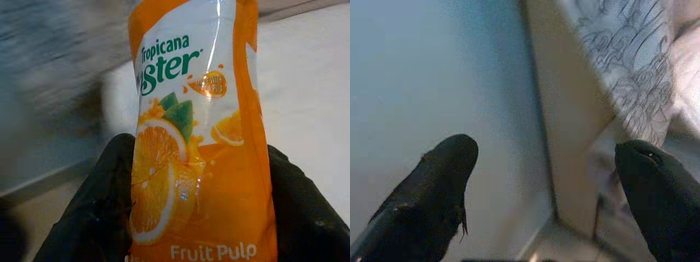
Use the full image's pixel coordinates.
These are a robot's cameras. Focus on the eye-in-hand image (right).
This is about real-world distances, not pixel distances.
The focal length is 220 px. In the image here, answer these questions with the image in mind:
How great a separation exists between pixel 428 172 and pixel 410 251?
2.1cm

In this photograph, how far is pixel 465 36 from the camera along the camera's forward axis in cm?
28.0

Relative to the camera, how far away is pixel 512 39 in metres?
0.341

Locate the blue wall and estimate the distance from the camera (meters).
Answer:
[432,71], 0.265 meters

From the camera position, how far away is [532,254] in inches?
30.31

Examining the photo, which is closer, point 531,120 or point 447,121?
point 447,121

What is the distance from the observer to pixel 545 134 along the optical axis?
472 mm

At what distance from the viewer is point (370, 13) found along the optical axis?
200 mm

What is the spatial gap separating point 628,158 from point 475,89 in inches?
10.58

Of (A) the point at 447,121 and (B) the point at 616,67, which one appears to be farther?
(A) the point at 447,121

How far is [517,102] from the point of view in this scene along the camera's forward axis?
407mm

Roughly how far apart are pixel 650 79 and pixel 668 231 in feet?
0.627

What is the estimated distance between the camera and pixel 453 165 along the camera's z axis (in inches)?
3.11

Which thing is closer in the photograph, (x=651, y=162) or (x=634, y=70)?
(x=651, y=162)

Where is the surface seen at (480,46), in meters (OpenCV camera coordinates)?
(-0.059, -0.115, 0.304)

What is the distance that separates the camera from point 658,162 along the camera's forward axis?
75 millimetres

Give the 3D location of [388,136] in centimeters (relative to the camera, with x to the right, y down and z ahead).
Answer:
(-15.3, 0.5, 25.4)
